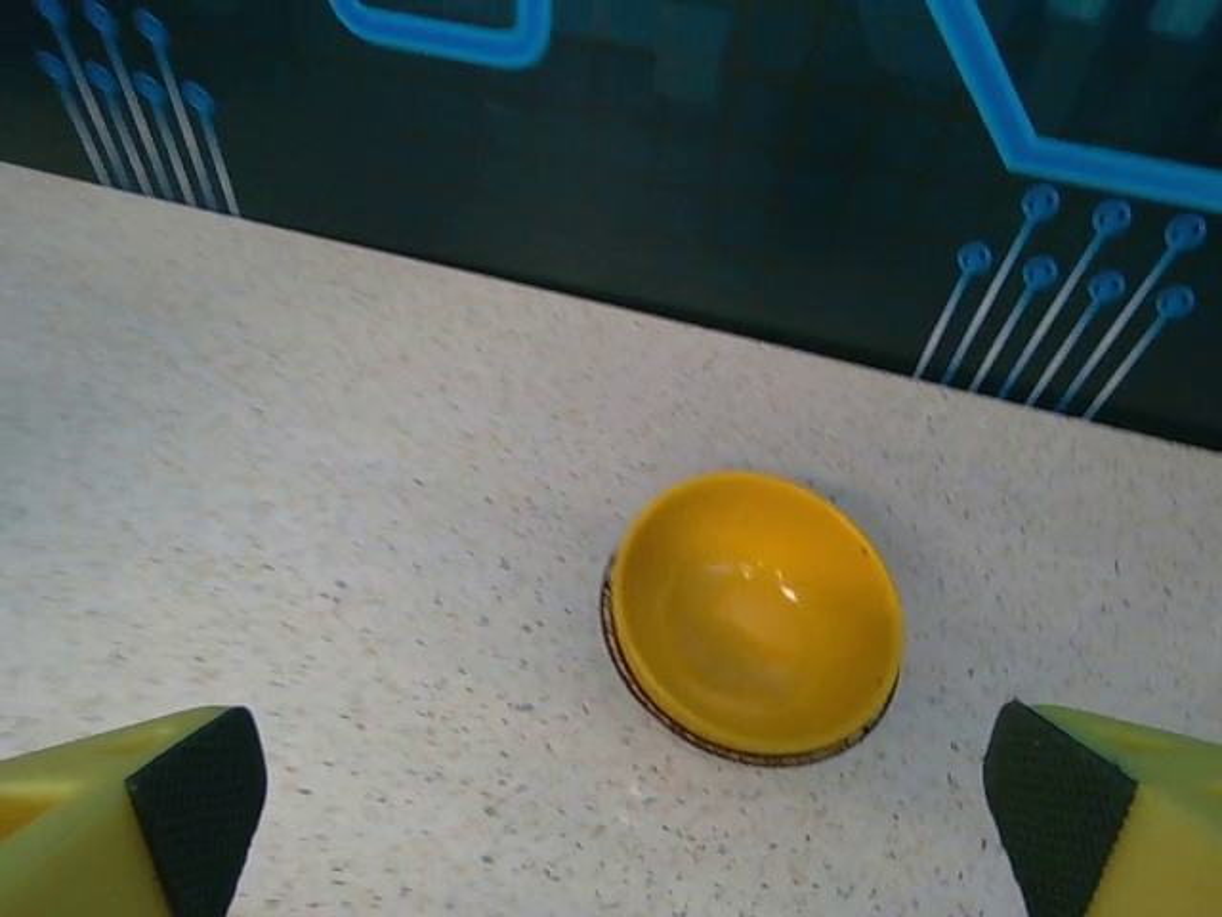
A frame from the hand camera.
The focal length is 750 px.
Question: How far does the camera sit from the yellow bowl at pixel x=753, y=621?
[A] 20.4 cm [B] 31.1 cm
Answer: B

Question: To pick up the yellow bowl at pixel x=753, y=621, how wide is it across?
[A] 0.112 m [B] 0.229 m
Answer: A

